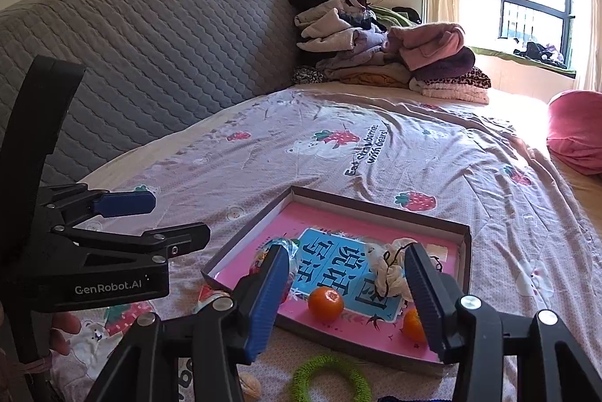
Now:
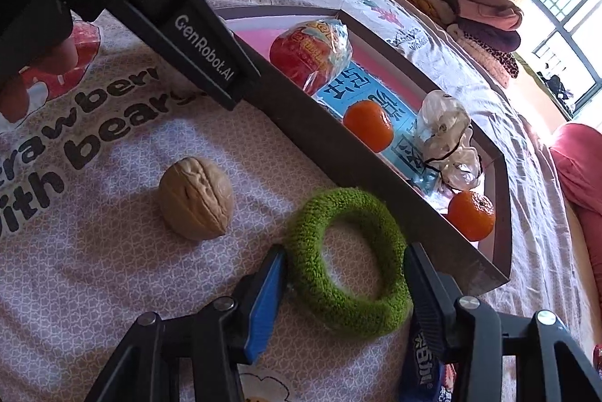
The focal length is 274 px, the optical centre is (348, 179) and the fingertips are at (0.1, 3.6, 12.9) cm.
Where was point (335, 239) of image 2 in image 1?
[320, 381]
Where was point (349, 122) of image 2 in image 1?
[311, 309]
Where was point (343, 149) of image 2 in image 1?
[311, 332]
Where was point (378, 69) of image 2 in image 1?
[340, 221]
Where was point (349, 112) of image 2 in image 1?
[310, 302]
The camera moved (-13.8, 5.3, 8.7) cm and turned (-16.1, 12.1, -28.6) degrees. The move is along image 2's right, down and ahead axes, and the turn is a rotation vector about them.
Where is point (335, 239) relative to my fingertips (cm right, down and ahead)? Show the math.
In image 1: (320, 381)
Lens distortion: too large to triangulate
Depth by eye ~ 14.3 cm
Right of the camera = (x - centre x) * depth / focal length = (335 - 348) * 14.3 / 274 = -0.7 cm
Down from the camera = (y - centre y) * depth / focal length = (239 - 179) * 14.3 / 274 = 3.1 cm
Offset = (right, down, depth) - fingertips = (-0.7, 3.1, 14.3) - (0.1, 3.6, 12.9) = (-0.8, -0.5, 1.4) cm
Between the fingers? maybe
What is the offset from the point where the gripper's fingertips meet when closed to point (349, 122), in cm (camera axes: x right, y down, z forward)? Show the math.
In image 1: (311, 309)
Lens distortion: too large to triangulate
Depth by eye ~ 18.4 cm
Right of the camera = (x - centre x) * depth / focal length = (349 - 348) * 18.4 / 274 = 0.1 cm
Down from the camera = (y - centre y) * depth / focal length = (122 - 179) * 18.4 / 274 = -3.8 cm
Offset = (right, down, depth) - fingertips = (0.1, -3.8, 18.4) - (0.1, 3.6, 12.9) = (0.0, -7.4, 5.5) cm
Between the fingers? no
